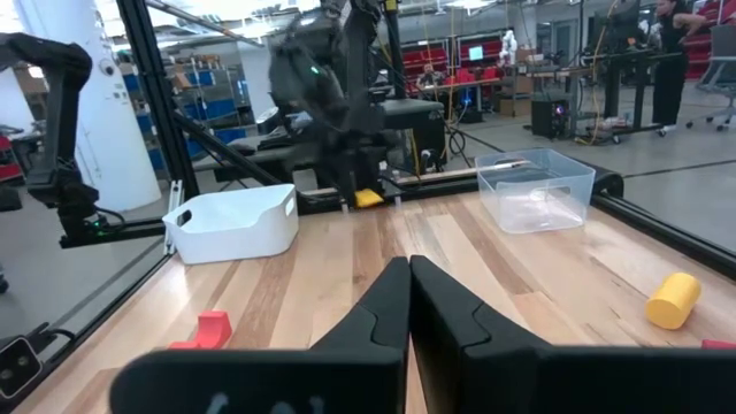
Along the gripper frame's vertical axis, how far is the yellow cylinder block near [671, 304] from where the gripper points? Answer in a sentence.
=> The TCP, moving up or down in the gripper's own frame to center on the yellow cylinder block near [671, 304], needs to go 0.138 metres down.
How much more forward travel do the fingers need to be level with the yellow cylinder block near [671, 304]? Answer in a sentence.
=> The forward distance from the fingertips along the gripper's axis to the yellow cylinder block near [671, 304] is 0.182 metres.
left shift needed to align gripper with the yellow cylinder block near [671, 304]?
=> No.
